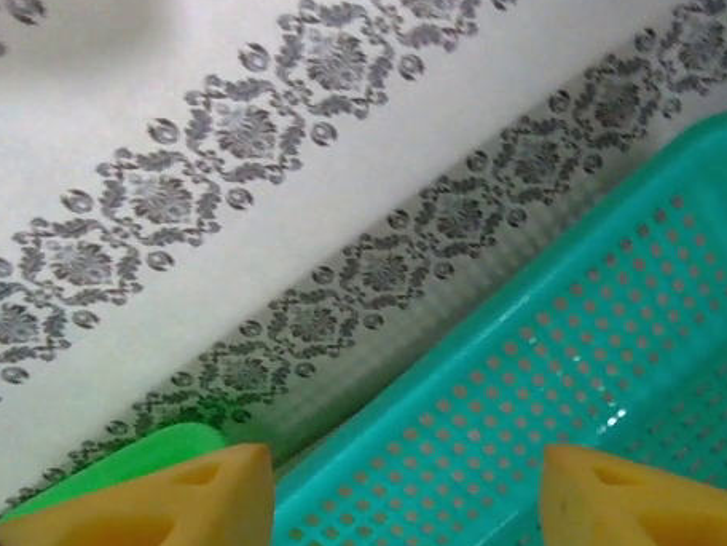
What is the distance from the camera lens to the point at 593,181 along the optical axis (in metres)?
0.403

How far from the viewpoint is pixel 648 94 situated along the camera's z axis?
1.215ft

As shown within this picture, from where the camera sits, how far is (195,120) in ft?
1.050

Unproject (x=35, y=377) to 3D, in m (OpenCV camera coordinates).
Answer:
(-0.199, 0.063, 0.396)

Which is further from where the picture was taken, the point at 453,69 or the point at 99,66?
the point at 453,69

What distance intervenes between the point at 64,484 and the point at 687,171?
1.386 feet

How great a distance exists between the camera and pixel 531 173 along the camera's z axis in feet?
1.271

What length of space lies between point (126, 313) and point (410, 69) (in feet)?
0.717

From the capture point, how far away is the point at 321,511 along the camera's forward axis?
0.308 meters

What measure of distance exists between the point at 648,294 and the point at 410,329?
181mm

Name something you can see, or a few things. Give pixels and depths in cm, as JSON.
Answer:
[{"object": "patterned back wall", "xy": [212, 90], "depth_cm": 31.2}]

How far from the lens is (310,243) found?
0.383m

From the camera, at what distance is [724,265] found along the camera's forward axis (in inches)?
12.14

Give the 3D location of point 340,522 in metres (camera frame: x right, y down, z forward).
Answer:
(-0.011, 0.122, 0.314)

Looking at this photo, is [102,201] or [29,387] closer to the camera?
[102,201]

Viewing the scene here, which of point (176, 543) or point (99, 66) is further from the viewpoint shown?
point (99, 66)

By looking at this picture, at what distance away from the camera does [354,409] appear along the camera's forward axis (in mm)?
480

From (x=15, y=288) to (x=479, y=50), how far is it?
28.5 cm
